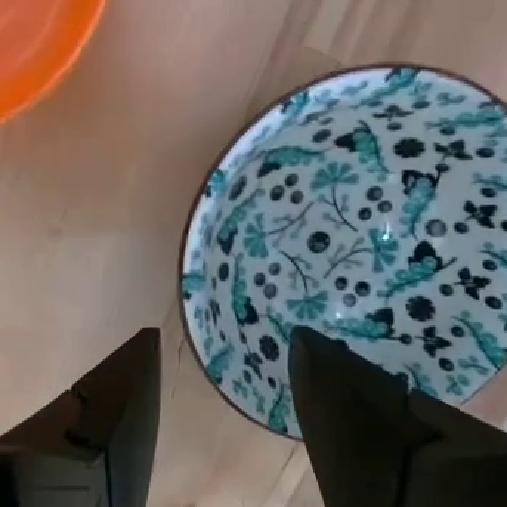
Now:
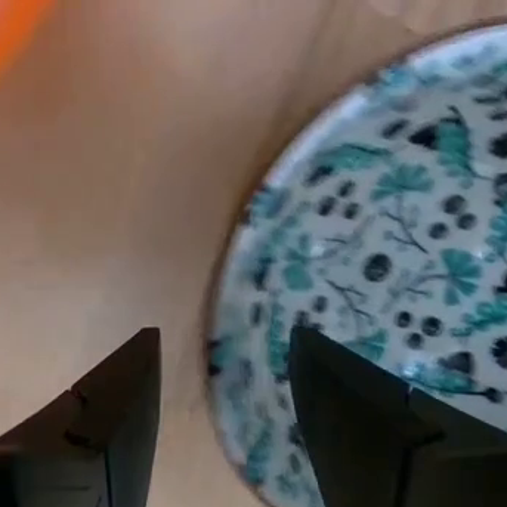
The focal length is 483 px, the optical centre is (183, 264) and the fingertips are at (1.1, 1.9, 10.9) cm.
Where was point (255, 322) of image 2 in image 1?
[223, 278]
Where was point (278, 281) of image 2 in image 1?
[240, 248]
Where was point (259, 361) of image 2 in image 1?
[226, 305]
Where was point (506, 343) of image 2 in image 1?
[416, 300]
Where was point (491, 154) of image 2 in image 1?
[395, 155]
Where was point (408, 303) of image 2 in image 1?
[345, 271]
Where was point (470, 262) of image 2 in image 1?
[390, 238]
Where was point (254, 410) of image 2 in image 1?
[218, 334]
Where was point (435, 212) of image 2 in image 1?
[361, 199]
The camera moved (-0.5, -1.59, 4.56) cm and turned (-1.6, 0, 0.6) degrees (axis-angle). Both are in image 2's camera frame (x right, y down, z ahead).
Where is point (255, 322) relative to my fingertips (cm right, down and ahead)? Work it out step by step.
In image 1: (223, 278)
Lens distortion: small
Without the rotation = (223, 278) rotated by (1.6, 0, -0.6) degrees = (223, 264)
Parallax in y = 264 - 322 = -58 px
Pixels from centre = 264 - 264 = 0 px
Depth = (focal length * move down - pixels from centre * move ahead) / parallax = (483 * (-1.59) - 0 * 4.56) / (-58) = (-767.97 - 0) / (-58) = -767.97 / (-58) = 13.2 cm
Right of the camera = (x - centre x) * depth / focal length = (255 - 183) * 13.2 / 483 = 2.0 cm
Down from the camera = (y - centre y) * depth / focal length = (322 - 264) * 13.2 / 483 = 1.6 cm
Offset = (right, down, depth) - fingertips = (2.0, 1.6, 13.2) - (1.1, 1.9, 10.9) = (0.9, -0.3, 2.3) cm
Between the fingers? no
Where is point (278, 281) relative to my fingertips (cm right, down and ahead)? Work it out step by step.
In image 1: (240, 248)
Lens distortion: small
Without the rotation = (240, 248) rotated by (1.6, 0, -0.6) degrees = (240, 234)
Parallax in y = 234 - 281 = -47 px
Pixels from centre = 234 - 264 = -30 px
Depth = (focal length * move down - pixels from centre * move ahead) / parallax = (483 * (-1.59) - (-30) * 4.56) / (-47) = (-767.97 - (-136.8)) / (-47) = -631.17 / (-47) = 13.4 cm
Right of the camera = (x - centre x) * depth / focal length = (278 - 183) * 13.4 / 483 = 2.6 cm
Down from the camera = (y - centre y) * depth / focal length = (281 - 264) * 13.4 / 483 = 0.5 cm
Offset = (right, down, depth) - fingertips = (2.6, 0.5, 13.4) - (1.1, 1.9, 10.9) = (1.5, -1.4, 2.5) cm
Between the fingers? no
